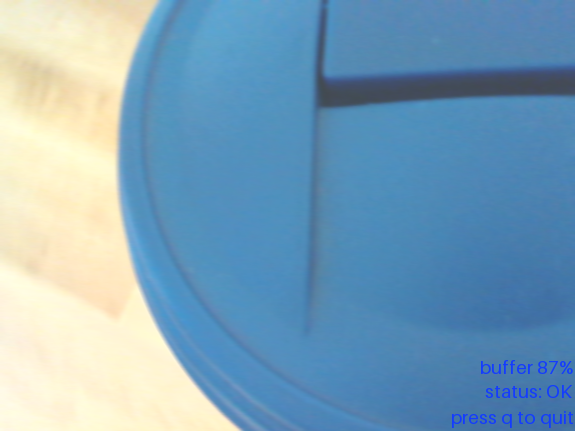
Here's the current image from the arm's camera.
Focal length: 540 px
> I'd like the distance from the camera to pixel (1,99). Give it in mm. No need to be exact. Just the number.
298
